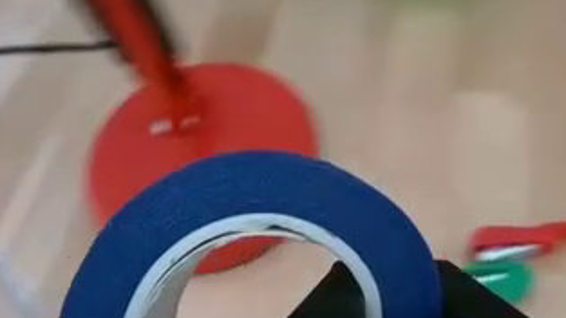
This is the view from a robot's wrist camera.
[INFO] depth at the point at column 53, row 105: 45.3 centimeters
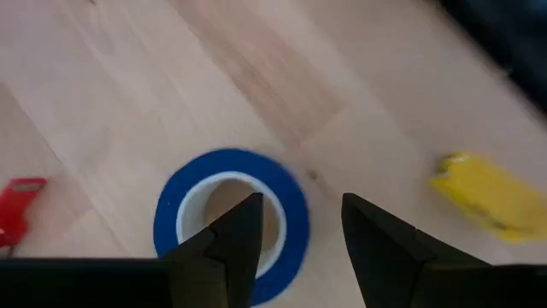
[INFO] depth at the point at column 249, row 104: 13.6 centimeters
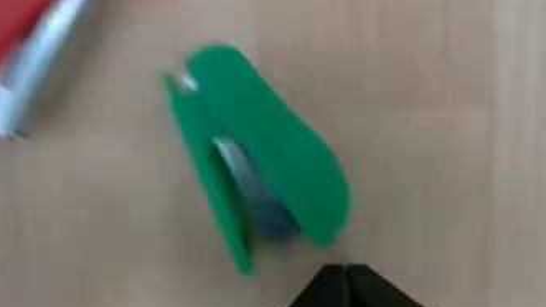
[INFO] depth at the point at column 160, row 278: 10.6 centimeters
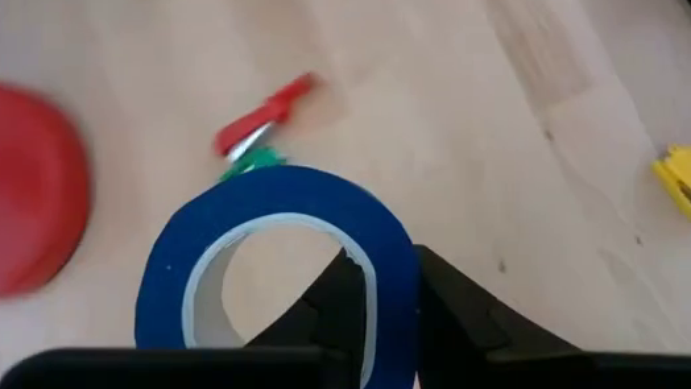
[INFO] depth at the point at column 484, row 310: 7.1 centimeters
